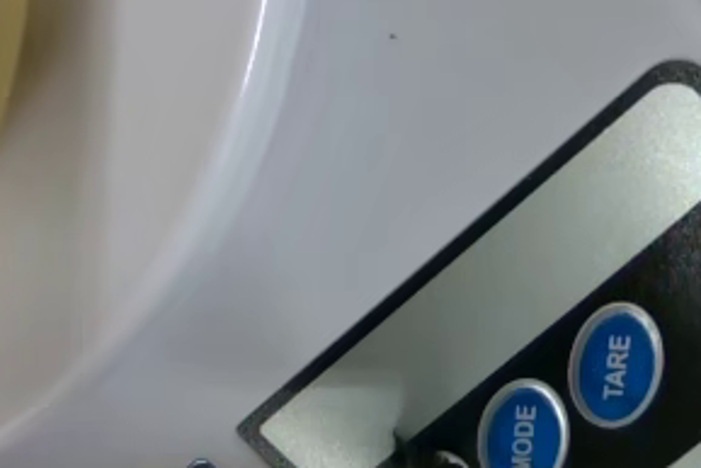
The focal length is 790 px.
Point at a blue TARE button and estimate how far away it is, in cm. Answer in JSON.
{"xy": [617, 352], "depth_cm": 9.4}
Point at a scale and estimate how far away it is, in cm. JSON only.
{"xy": [542, 246], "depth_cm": 9.1}
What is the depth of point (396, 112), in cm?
8.9
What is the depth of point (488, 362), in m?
0.09
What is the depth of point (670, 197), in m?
0.09
